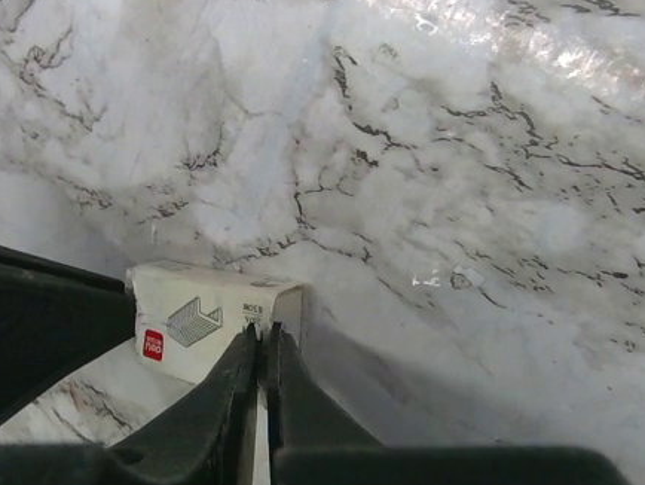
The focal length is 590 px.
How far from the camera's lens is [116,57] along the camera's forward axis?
0.617 ft

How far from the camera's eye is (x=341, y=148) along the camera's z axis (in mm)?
149

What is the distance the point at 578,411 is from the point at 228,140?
0.11m

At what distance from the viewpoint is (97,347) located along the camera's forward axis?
0.17 metres

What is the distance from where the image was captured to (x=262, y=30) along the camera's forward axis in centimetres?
15.7

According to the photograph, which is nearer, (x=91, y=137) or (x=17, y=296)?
(x=17, y=296)

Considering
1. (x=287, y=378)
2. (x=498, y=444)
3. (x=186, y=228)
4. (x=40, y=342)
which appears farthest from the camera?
(x=186, y=228)

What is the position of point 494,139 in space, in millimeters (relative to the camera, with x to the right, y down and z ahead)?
(37, -22, 129)

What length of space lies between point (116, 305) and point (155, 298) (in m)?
0.01

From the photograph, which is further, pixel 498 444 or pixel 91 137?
pixel 91 137

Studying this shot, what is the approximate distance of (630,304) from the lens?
0.12 m

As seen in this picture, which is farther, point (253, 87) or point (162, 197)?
point (162, 197)

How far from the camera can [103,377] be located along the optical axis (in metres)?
0.21

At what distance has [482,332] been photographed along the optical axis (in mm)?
134

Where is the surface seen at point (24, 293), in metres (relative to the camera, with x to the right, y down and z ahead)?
(-0.078, 0.013, 0.148)

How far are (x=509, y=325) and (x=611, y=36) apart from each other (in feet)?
0.20

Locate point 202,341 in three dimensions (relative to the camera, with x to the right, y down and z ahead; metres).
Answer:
(-0.033, 0.027, 0.158)

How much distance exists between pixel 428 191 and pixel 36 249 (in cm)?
16.2

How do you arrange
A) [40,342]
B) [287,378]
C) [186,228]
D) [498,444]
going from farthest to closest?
[186,228], [40,342], [498,444], [287,378]

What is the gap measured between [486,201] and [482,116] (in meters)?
0.02

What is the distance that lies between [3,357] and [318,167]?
3.86 inches

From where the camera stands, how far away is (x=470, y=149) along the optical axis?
13.2 centimetres

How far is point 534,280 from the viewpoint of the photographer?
5.01 inches
